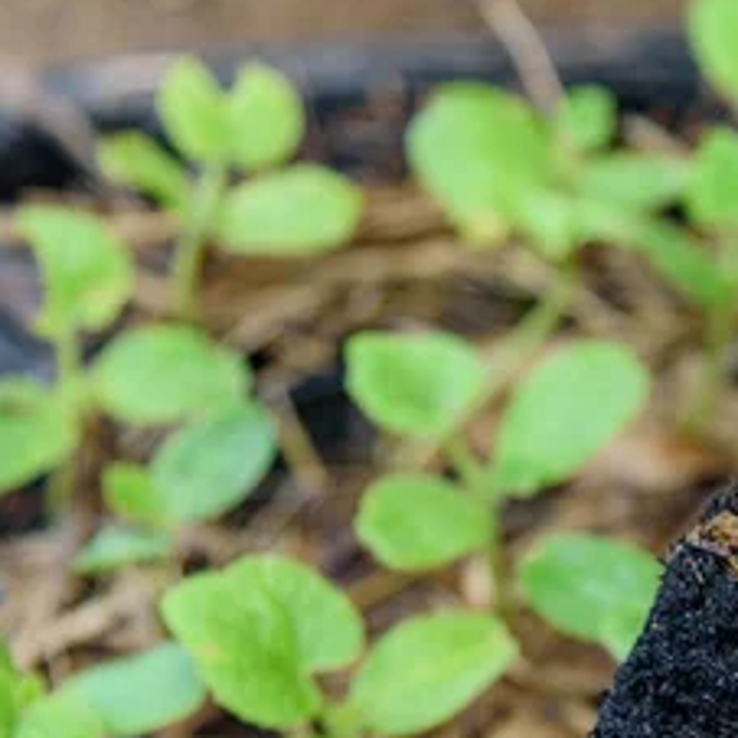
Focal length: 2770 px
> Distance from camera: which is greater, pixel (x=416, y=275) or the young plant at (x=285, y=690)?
Pixel (x=416, y=275), by depth.
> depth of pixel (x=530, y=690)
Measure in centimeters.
Pixel (x=530, y=690) sits about 50.6 cm away.
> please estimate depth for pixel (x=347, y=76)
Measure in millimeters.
It's about 613 mm away.
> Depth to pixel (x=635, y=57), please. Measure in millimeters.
621 mm or so.
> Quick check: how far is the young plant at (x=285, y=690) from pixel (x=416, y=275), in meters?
About 0.162 m, straight-line.
